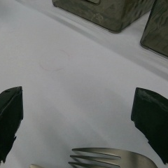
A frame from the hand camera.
nearest to cam (the spot at 43,115|the metal fork located at 131,159): metal fork located at 131,159
the spot at 114,152 ↔ the spot at 4,113 distance (m): 0.09
the metal fork located at 131,159 to the spot at 166,120 dist (m): 0.06
the spot at 166,120 range from camera (m): 0.07
